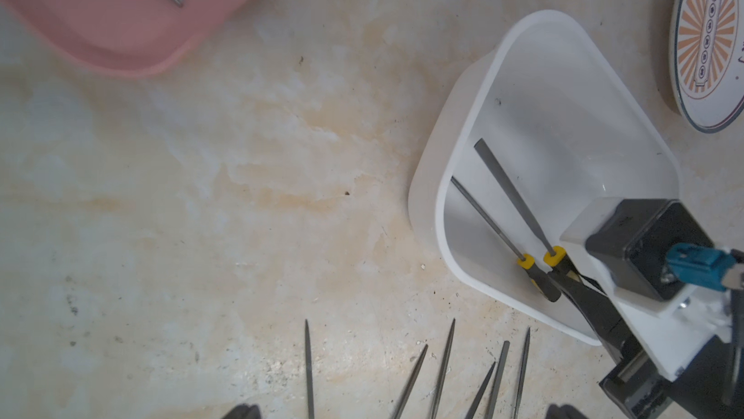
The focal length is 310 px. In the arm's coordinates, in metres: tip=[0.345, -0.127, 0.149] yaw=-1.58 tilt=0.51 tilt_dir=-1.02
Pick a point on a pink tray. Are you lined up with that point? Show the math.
Pink tray: pixel (113, 11)
Going straight down, the gripper lands at: (308, 275)
Gap right in the picture ≈ -0.085 m
Gap up in the picture ≈ 0.137 m
Picture right, in the arm's axes = (cos(yaw), sin(yaw)) = (cos(-1.58), sin(-1.58)) = (-0.009, -1.000)
Picture up, in the arm's axes = (-sin(yaw), cos(yaw)) = (1.000, -0.009)
Move = gap right * picture right + gap up * picture up = -0.085 * (-0.009, -1.000) + 0.137 * (1.000, -0.009) = (0.138, 0.084) m
New position = tip + move = (0.345, -0.127) + (0.138, 0.084) = (0.483, -0.043) m
Distance to move = sqrt(0.138^2 + 0.084^2) = 0.162 m
Lined up (within 0.02 m)? 0.162 >= 0.02, so no
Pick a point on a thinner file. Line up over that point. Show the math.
Thinner file: pixel (486, 216)
Going straight down, the gripper lands at: (308, 275)
Gap right in the picture ≈ 0.149 m
Gap up in the picture ≈ 0.030 m
Picture right, in the arm's axes = (cos(yaw), sin(yaw)) = (cos(-1.58), sin(-1.58)) = (-0.009, -1.000)
Picture up, in the arm's axes = (-sin(yaw), cos(yaw)) = (1.000, -0.009)
Move = gap right * picture right + gap up * picture up = 0.149 * (-0.009, -1.000) + 0.030 * (1.000, -0.009) = (0.029, -0.149) m
New position = tip + move = (0.345, -0.127) + (0.029, -0.149) = (0.374, -0.276) m
Distance to move = sqrt(0.029^2 + (-0.149)^2) = 0.152 m
Lined up to begin with (within 0.02 m)? 0.152 >= 0.02, so no
